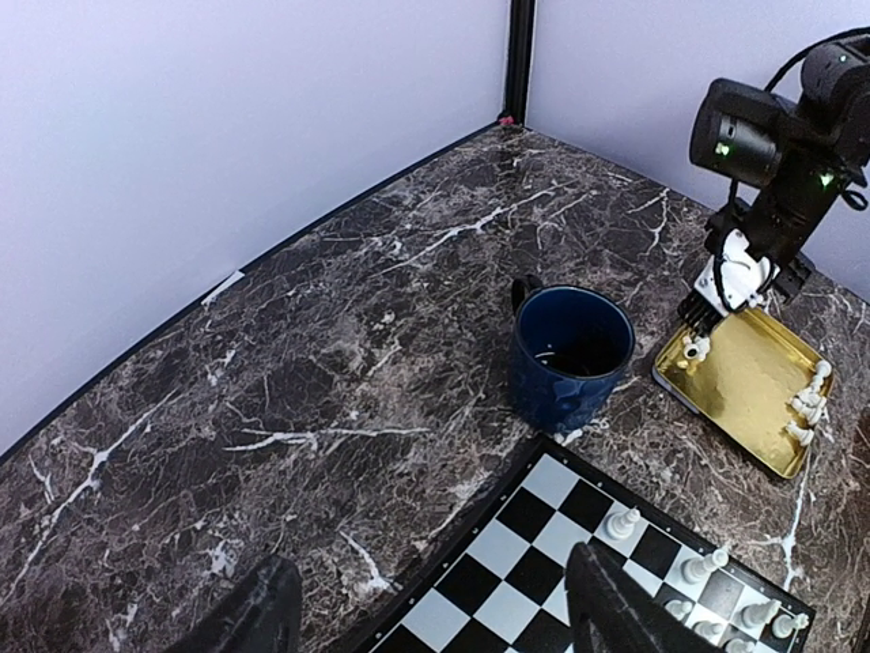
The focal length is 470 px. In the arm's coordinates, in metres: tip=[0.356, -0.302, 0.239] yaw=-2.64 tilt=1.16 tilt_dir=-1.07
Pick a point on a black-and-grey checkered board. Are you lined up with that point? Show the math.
Black-and-grey checkered board: at (494, 595)
Going straight down, the gripper lands at: (434, 642)
Offset right in the picture ≈ 0.039 m
Offset up in the picture ≈ 0.030 m
Picture right, in the arm's axes = (cos(yaw), sin(yaw)) = (cos(-2.64), sin(-2.64)) = (-0.877, -0.481)
Picture up, in the arm's axes = (-sin(yaw), cos(yaw)) = (0.481, -0.877)
Move = offset right * picture right + offset up * picture up = 0.039 * (-0.877, -0.481) + 0.030 * (0.481, -0.877) = (-0.020, -0.045) m
Goal = tip + move = (0.356, -0.302) + (-0.020, -0.045) = (0.336, -0.347) m
Length of the move = sqrt((-0.020)^2 + (-0.045)^2) = 0.049 m
Lined up (within 0.02 m)? 0.049 >= 0.02, so no
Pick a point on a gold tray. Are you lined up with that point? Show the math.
Gold tray: at (756, 366)
Going straight down, the gripper lands at: (434, 642)
Offset right in the picture ≈ 0.330 m
Offset up in the picture ≈ 0.209 m
Picture right, in the arm's axes = (cos(yaw), sin(yaw)) = (cos(-2.64), sin(-2.64)) = (-0.877, -0.481)
Picture up, in the arm's axes = (-sin(yaw), cos(yaw)) = (0.481, -0.877)
Move = offset right * picture right + offset up * picture up = 0.330 * (-0.877, -0.481) + 0.209 * (0.481, -0.877) = (-0.189, -0.342) m
Goal = tip + move = (0.356, -0.302) + (-0.189, -0.342) = (0.167, -0.644) m
Length of the move = sqrt((-0.189)^2 + (-0.342)^2) = 0.391 m
Lined up (within 0.02 m)? 0.391 >= 0.02, so no
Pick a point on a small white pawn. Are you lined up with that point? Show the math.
Small white pawn: at (756, 615)
Going straight down, the gripper lands at: (434, 642)
Offset right in the picture ≈ 0.222 m
Offset up in the picture ≈ -0.020 m (measured in the arm's xy plane; from this camera angle, the point appears above the landing spot)
Picture right, in the arm's axes = (cos(yaw), sin(yaw)) = (cos(-2.64), sin(-2.64)) = (-0.877, -0.481)
Picture up, in the arm's axes = (-sin(yaw), cos(yaw)) = (0.481, -0.877)
Move = offset right * picture right + offset up * picture up = 0.222 * (-0.877, -0.481) + (-0.020) * (0.481, -0.877) = (-0.204, -0.089) m
Goal = tip + move = (0.356, -0.302) + (-0.204, -0.089) = (0.152, -0.391) m
Length of the move = sqrt((-0.204)^2 + (-0.089)^2) = 0.223 m
Lined up (within 0.02 m)? 0.223 >= 0.02, so no
